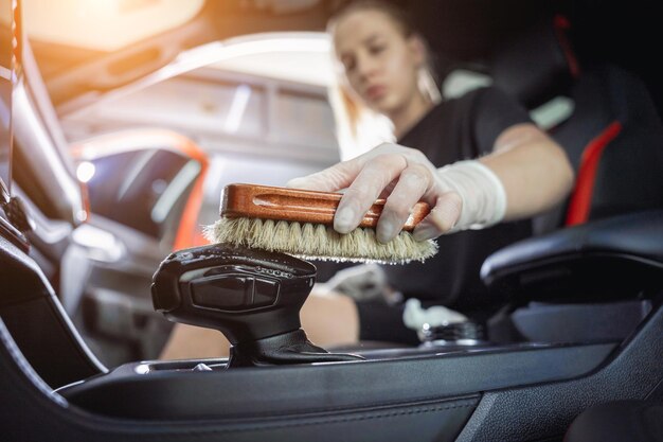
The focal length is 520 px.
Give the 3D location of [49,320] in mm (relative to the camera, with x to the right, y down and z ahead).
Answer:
(-277, 98, 514)

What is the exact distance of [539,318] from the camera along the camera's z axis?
0.84 meters

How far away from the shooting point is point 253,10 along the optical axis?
161 centimetres

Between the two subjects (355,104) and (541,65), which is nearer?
(541,65)

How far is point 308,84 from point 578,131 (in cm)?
147

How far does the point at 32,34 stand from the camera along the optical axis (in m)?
1.07

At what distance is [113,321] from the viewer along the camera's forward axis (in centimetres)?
144

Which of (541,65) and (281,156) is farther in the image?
(281,156)

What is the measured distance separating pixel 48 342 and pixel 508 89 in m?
1.30

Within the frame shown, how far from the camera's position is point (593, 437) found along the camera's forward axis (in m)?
0.39

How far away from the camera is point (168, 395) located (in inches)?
14.3

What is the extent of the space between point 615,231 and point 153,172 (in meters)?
1.42

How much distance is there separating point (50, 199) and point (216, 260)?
75 centimetres

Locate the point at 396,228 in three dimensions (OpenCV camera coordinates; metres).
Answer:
(0.06, 0.01, 0.46)

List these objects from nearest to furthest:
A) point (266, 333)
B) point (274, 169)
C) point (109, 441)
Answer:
point (109, 441), point (266, 333), point (274, 169)

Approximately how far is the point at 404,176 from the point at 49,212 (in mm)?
818

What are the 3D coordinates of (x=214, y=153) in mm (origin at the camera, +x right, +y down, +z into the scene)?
(-549, -318, 2451)

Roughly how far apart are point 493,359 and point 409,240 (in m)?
0.13

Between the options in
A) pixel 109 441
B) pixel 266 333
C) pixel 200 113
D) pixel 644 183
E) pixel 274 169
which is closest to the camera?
pixel 109 441

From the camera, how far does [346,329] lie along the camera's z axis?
1.18 meters

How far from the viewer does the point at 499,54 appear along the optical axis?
150 centimetres

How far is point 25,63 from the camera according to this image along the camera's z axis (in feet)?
2.50

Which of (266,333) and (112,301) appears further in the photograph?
(112,301)
